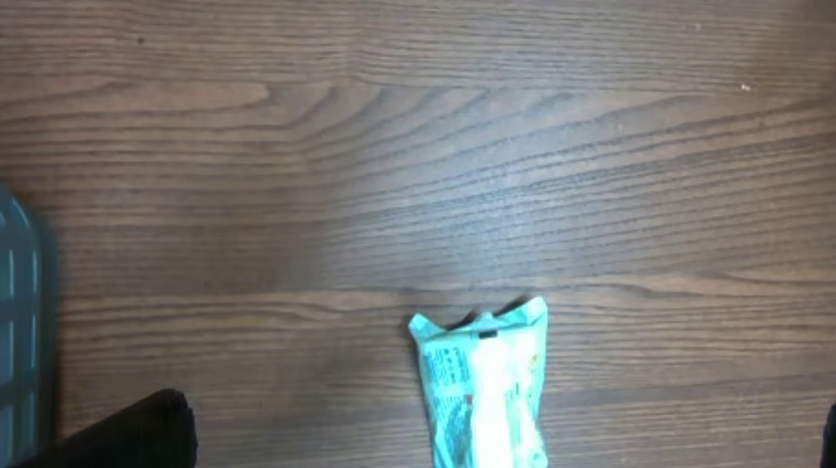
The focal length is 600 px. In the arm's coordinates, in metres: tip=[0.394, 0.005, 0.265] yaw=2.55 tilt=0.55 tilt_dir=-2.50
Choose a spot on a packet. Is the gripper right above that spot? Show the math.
Packet: pixel (480, 358)
Where the gripper would land: (408, 297)
Error right in the image: about 0.039 m
Error up in the image: about -0.031 m
Image right, in the arm's axes = (cos(yaw), sin(yaw)) = (cos(2.55), sin(2.55)) = (-0.830, 0.558)
Image up, in the arm's axes = (-sin(yaw), cos(yaw)) = (-0.558, -0.830)
Move = error right * image right + error up * image up = 0.039 * (-0.830, 0.558) + (-0.031) * (-0.558, -0.830) = (-0.015, 0.047) m
Target = tip + move = (0.394, 0.005) + (-0.015, 0.047) = (0.379, 0.052) m
Length of the move = sqrt((-0.015)^2 + 0.047^2) = 0.049 m
Lined up (within 0.02 m)? 0.049 >= 0.02, so no
